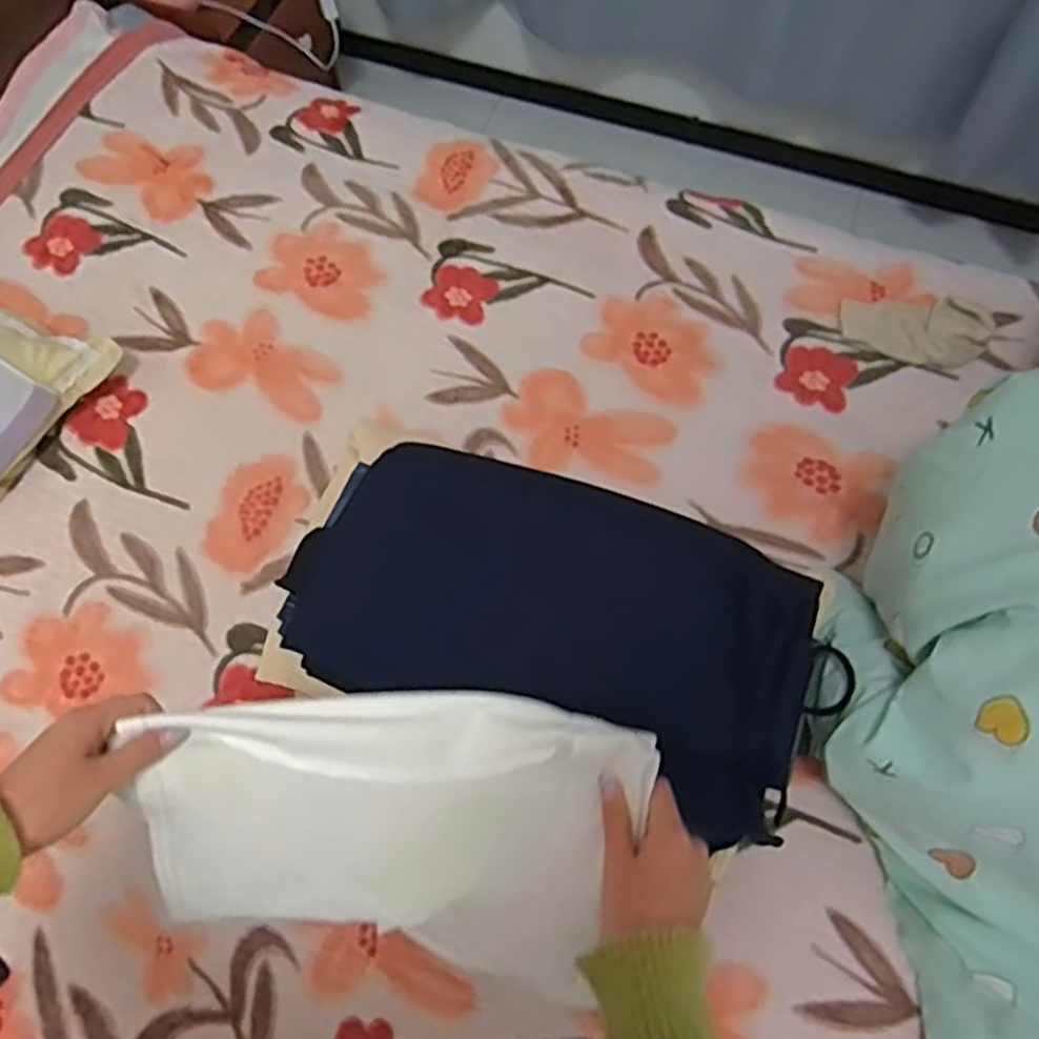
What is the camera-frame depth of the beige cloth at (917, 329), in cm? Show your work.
Edges: (838, 314), (990, 341)
True size across the view ≈ 18.8 cm
Size in the image = √((990 − 838)² + (341 − 314)²) = 154 px
Focal length ≈ 810 px
Depth = focal length × true size ÷ size in the image = 810 × 18.8 ÷ 154 = 98.9 cm
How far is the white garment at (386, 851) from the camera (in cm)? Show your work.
Edges: (134, 718), (643, 828)
True size across the view ≈ 34.7 cm
Size in the image = √((643 − 134)² + (828 − 718)²) = 521 px
Depth = focal length × true size ÷ size in the image = 810 × 34.7 ÷ 521 = 53.9 cm
